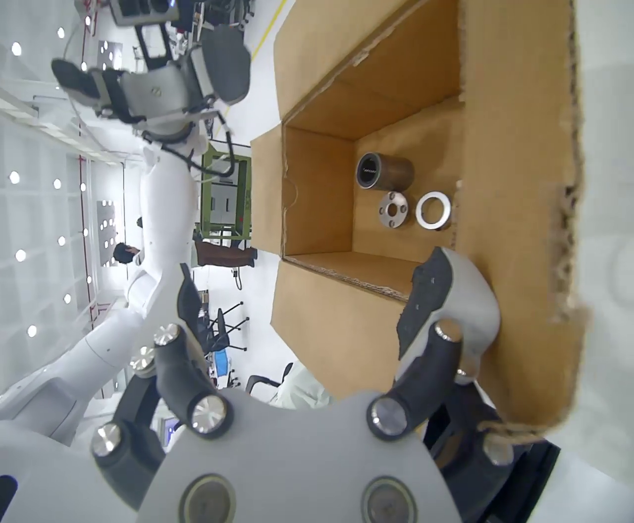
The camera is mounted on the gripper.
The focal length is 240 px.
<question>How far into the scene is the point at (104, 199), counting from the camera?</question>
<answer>Maybe 518.5 centimeters.</answer>
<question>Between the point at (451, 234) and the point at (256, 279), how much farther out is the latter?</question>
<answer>My estimate is 302.7 centimeters.</answer>
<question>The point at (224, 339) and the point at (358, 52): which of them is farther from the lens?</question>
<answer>The point at (224, 339) is further away.</answer>
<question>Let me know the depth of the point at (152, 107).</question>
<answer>Maybe 21.7 centimeters.</answer>
